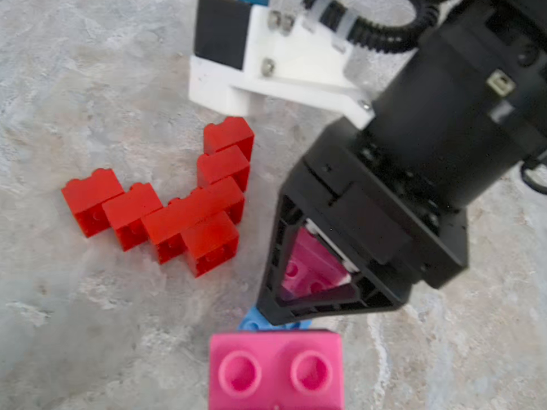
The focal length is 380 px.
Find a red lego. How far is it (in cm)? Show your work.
Location: (88, 192)
Endpoints: (86, 178), (109, 225)
Apparent size = √((109 - 86)² + (225 - 178)²) = 52 px
True size ≈ 3.1 cm
Depth = focal length × true size / apparent size = 380 × 3.1 / 52 = 22.7 cm
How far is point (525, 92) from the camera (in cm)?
12.0
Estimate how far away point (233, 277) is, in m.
0.253
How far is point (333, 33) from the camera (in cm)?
15.9
